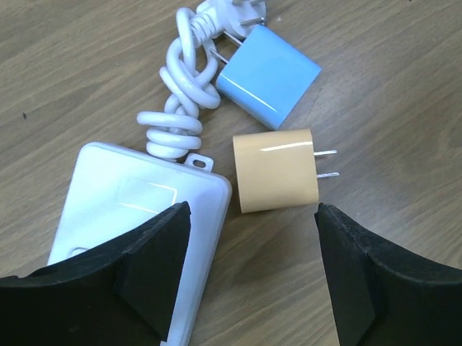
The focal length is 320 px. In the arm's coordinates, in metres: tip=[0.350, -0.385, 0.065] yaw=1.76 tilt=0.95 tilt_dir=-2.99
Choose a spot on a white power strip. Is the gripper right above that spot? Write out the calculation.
White power strip: at (121, 186)
Going straight down, the gripper lands at: (253, 207)
Gap right in the image ≈ -0.066 m
Gap up in the image ≈ 0.012 m
Image right, in the arm's axes = (cos(yaw), sin(yaw)) = (cos(1.76), sin(1.76)) = (-0.188, 0.982)
Image up, in the arm's axes = (-sin(yaw), cos(yaw)) = (-0.982, -0.188)
Move = gap right × image right + gap up × image up = -0.066 × (-0.188, 0.982) + 0.012 × (-0.982, -0.188) = (0.001, -0.067) m
Target = tip + move = (0.350, -0.385) + (0.001, -0.067) = (0.351, -0.452) m
Length of the move = √(0.001² + (-0.067)²) = 0.067 m
Lined up (within 0.02 m)? 0.067 ≥ 0.02, so no
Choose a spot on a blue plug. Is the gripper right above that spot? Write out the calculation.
Blue plug: at (266, 77)
Going straight down, the gripper lands at: (253, 207)
Gap right in the image ≈ 0.007 m
Gap up in the image ≈ 0.068 m
Image right, in the arm's axes = (cos(yaw), sin(yaw)) = (cos(1.76), sin(1.76)) = (-0.188, 0.982)
Image up, in the arm's axes = (-sin(yaw), cos(yaw)) = (-0.982, -0.188)
Move = gap right × image right + gap up × image up = 0.007 × (-0.188, 0.982) + 0.068 × (-0.982, -0.188) = (-0.068, -0.006) m
Target = tip + move = (0.350, -0.385) + (-0.068, -0.006) = (0.282, -0.391) m
Length of the move = √((-0.068)² + (-0.006)²) = 0.068 m
Lined up (within 0.02 m)? 0.068 ≥ 0.02, so no
